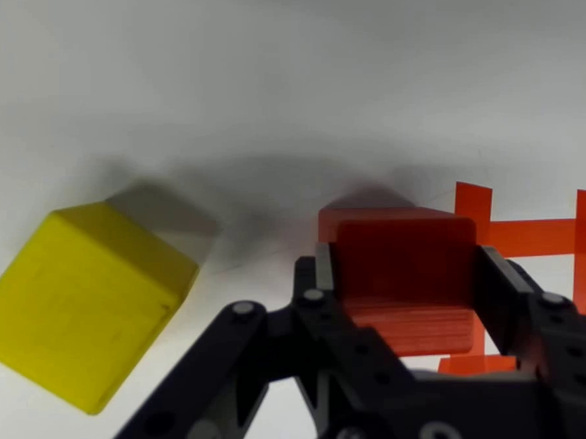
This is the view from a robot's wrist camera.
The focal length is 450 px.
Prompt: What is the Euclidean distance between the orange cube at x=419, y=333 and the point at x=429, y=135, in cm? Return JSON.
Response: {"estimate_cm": 9}

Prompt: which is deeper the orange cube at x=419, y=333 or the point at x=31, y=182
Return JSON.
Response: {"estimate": "point at x=31, y=182"}

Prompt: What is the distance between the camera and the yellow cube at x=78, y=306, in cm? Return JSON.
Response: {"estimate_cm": 14}

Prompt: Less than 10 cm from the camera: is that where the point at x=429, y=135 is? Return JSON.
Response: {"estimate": false}

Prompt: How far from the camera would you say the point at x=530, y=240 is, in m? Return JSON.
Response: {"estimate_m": 0.21}

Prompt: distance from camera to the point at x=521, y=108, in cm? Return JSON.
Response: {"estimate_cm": 21}

